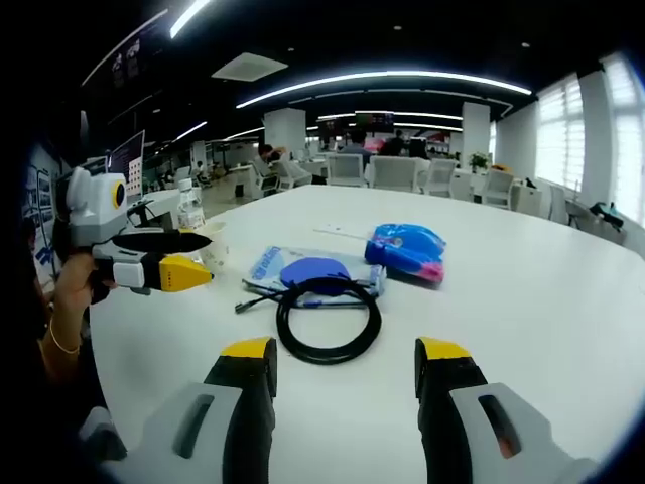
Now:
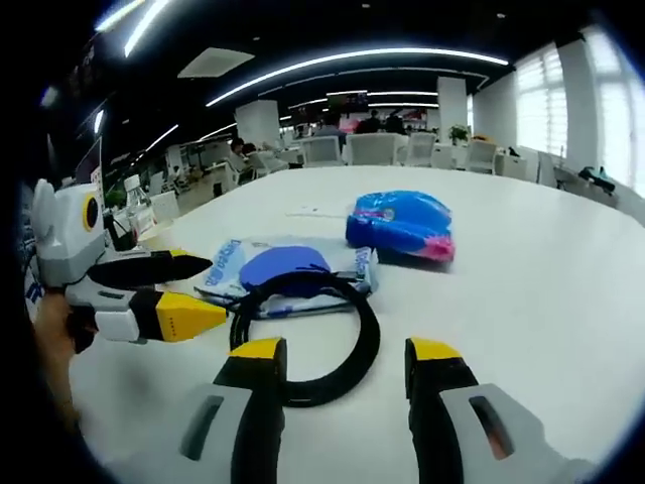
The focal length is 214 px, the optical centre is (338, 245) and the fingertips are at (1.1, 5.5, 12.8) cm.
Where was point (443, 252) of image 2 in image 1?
[435, 275]
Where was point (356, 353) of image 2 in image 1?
[364, 333]
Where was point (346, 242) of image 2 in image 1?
[364, 260]
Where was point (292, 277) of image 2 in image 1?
[322, 281]
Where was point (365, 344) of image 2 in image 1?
[370, 328]
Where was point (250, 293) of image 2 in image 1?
[290, 289]
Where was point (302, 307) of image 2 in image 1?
[329, 301]
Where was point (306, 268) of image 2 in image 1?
[334, 275]
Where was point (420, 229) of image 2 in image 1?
[420, 256]
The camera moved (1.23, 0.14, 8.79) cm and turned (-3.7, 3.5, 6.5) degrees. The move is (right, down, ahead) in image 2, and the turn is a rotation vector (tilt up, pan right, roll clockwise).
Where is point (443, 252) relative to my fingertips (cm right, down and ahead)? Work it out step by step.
Match in image 1: (435, 275)
Lens distortion: small
Corrected for the turn = (435, 275) rotated by (3.7, -3.5, -6.5) degrees = (421, 250)
Disparity in x = 421 - 443 = -22 px
Pixels from centre = 421 - 338 = 83 px
Depth = (focal length · move right - pixels from centre · move ahead) / disparity = (214 · 1.23 - 83 · 8.79) / (-22) = (263.22 - 729.57) / (-22) = -466.35 / (-22) = 21.2 cm
Right of the camera ≈ 11.4 cm
Down from the camera ≈ 0.7 cm
Offset = (right, down, depth) - fingertips = (11.4, 0.7, 21.2) - (1.1, 5.5, 12.8) = (10.3, -4.8, 8.4) cm
Would the fingertips close on that exact spot? no
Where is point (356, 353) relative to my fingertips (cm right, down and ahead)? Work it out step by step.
Match in image 1: (364, 333)
Lens distortion: small
Corrected for the turn = (364, 333) rotated by (3.7, -3.5, -6.5) degrees = (359, 314)
Disparity in y = 314 - 353 = -39 px
Pixels from centre = 314 - 245 = 69 px
Depth = (focal length · move down - pixels from centre · move ahead) / disparity = (214 · 0.14 - 69 · 8.79) / (-39) = (29.96 - 606.51) / (-39) = -576.55 / (-39) = 14.8 cm
Right of the camera ≈ 1.3 cm
Down from the camera ≈ 8.2 cm
Offset = (right, down, depth) - fingertips = (1.3, 8.2, 14.8) - (1.1, 5.5, 12.8) = (0.2, 2.7, 2.0) cm
Would the fingertips close on that exact spot? no
